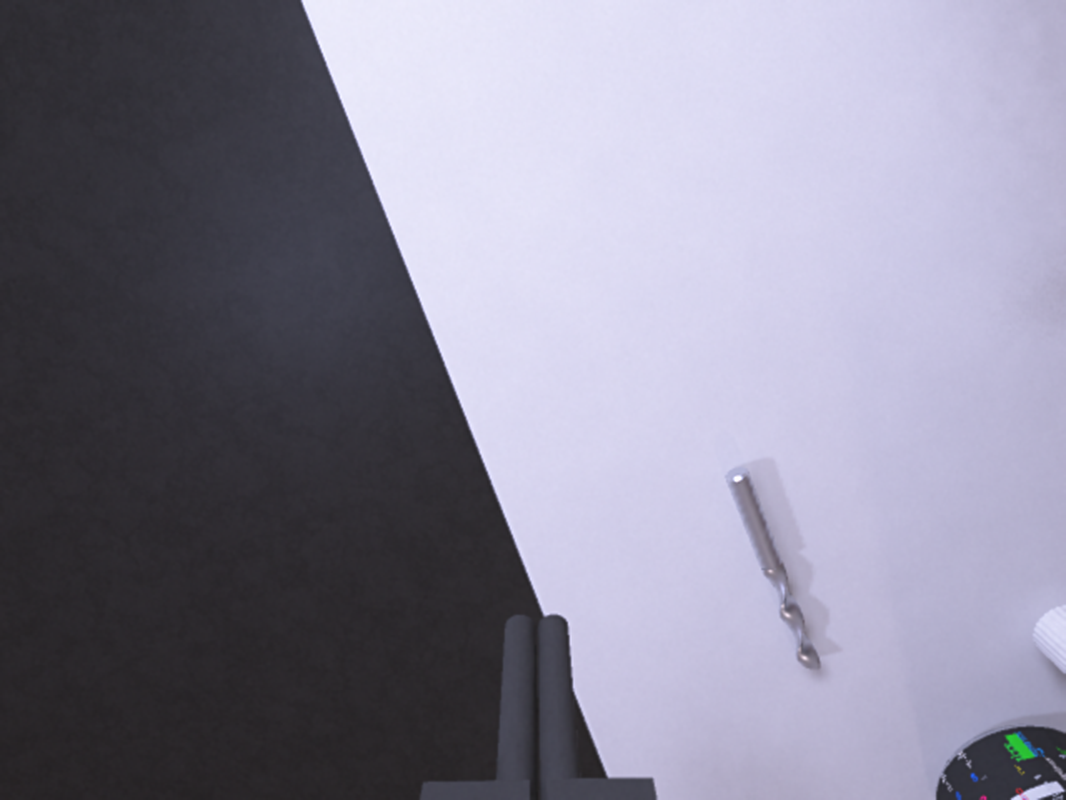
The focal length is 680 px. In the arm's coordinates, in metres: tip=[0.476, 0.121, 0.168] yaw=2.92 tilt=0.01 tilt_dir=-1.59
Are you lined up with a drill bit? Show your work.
Drill bit: pixel (770, 560)
Going straight down, the gripper lands at: (535, 449)
Gap right in the image ≈ 0.087 m
Gap up in the image ≈ -0.044 m
Image right, in the arm's axes = (cos(yaw), sin(yaw)) = (cos(2.92), sin(2.92)) = (-0.976, 0.220)
Image up, in the arm's axes = (-sin(yaw), cos(yaw)) = (-0.220, -0.976)
Move = gap right × image right + gap up × image up = 0.087 × (-0.976, 0.220) + (-0.044) × (-0.220, -0.976) = (-0.075, 0.062) m
Goal = tip + move = (0.476, 0.121) + (-0.075, 0.062) = (0.401, 0.183) m
Distance to move = √((-0.075)² + 0.062²) = 0.097 m
Lined up (within 0.02 m)? 0.097 ≥ 0.02, so no
